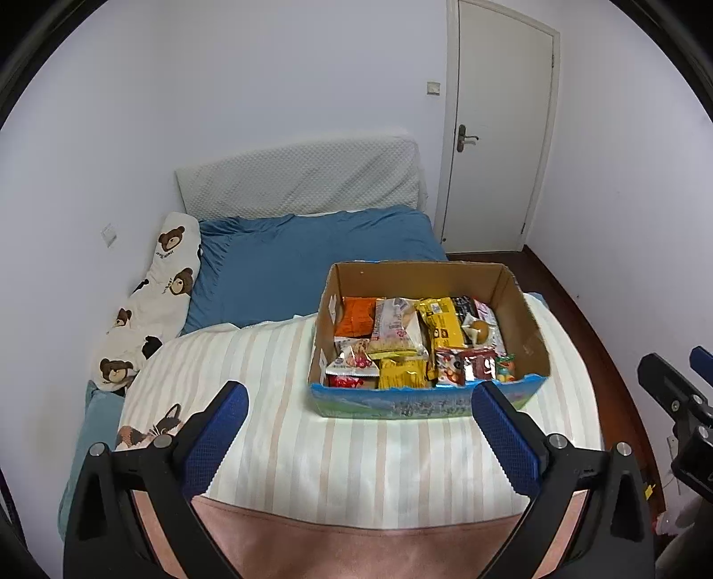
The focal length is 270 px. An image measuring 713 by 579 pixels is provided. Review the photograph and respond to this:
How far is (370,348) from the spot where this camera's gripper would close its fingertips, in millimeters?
315

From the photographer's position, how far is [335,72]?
3.635 feet

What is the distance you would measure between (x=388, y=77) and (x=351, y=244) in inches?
40.12

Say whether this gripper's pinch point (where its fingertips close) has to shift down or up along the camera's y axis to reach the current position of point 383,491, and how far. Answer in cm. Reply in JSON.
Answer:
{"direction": "down", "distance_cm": 22.6}

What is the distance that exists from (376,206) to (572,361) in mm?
1462

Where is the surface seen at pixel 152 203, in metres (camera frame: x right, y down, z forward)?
(-1.131, -0.546, 1.118)

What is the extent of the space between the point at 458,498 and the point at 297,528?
22.7 cm

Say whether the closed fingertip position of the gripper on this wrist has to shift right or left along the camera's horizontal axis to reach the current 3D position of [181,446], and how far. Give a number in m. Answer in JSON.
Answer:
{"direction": "left", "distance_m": 0.053}

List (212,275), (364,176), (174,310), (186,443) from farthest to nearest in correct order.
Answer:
(364,176) → (212,275) → (174,310) → (186,443)

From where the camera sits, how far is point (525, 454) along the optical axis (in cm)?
6.3

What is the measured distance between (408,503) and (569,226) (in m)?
2.05

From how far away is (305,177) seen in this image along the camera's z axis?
4.836 ft

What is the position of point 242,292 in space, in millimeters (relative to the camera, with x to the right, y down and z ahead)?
(-501, -44, 1116)

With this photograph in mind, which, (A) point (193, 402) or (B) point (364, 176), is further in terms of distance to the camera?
(B) point (364, 176)

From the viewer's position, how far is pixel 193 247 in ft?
3.96

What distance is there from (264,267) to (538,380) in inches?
46.63

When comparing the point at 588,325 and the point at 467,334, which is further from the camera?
the point at 588,325

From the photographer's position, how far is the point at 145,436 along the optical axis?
1.093 feet

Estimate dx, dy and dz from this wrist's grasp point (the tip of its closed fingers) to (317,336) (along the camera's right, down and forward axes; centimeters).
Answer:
(-5.7, 1.3, 25.4)

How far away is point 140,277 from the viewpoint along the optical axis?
1041 millimetres

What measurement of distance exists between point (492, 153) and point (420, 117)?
22.55 inches

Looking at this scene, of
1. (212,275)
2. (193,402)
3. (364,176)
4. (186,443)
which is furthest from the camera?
(364,176)

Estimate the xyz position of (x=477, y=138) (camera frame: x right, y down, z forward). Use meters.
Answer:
(0.775, -1.065, 1.418)

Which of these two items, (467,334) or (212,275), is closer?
(467,334)

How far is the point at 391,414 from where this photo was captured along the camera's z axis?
36.9cm

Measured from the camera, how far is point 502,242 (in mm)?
2041

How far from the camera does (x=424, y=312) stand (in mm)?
499
